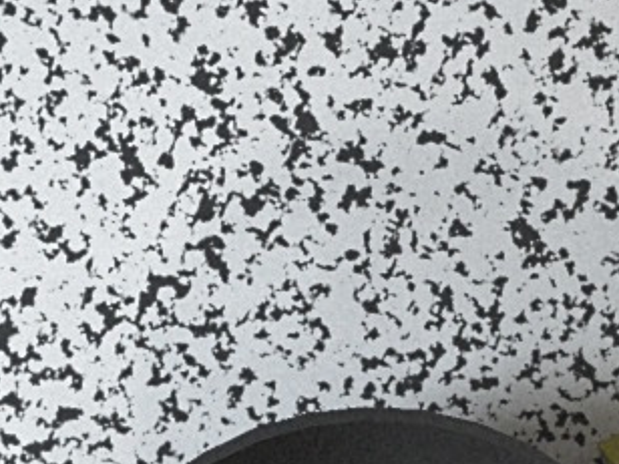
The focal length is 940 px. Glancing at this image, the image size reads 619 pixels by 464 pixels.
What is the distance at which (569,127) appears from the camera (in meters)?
0.223

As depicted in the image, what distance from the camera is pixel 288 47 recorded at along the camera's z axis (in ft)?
0.734

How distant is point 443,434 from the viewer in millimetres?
199

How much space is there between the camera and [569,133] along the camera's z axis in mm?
223

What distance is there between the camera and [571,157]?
0.223m

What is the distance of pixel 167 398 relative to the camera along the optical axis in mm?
231

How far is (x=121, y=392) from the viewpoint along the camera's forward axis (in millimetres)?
231

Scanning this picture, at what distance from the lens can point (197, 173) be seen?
0.227 metres

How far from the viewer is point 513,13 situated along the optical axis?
22.1 centimetres
